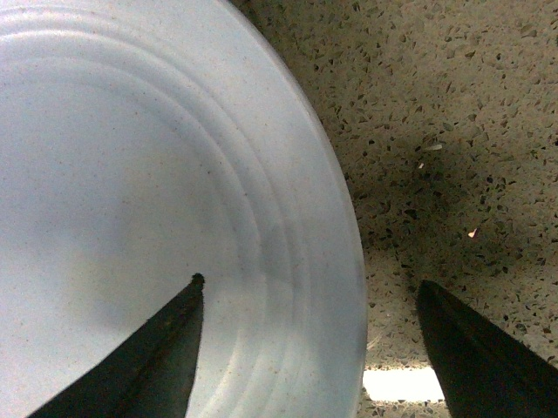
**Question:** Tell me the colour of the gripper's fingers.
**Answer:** The gripper's fingers are black.

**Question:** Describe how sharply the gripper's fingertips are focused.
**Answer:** Blurry and out of focus.

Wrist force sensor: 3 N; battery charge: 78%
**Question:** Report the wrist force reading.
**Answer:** 3 N

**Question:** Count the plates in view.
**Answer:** There is one plate in view.

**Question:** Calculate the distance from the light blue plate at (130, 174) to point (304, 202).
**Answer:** 6.2 centimeters.

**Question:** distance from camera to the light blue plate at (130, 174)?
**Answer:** 11.9 centimeters.

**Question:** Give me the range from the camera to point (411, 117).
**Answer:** 11.3 centimeters.

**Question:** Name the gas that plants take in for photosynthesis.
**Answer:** Carbon dioxide

